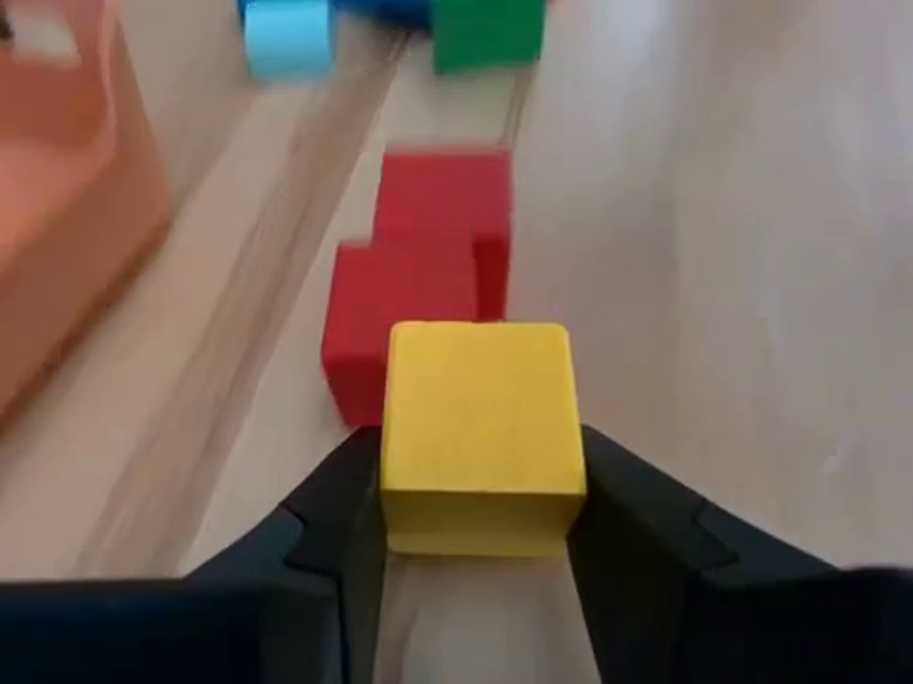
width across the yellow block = 29 millimetres
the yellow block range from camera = 90 millimetres
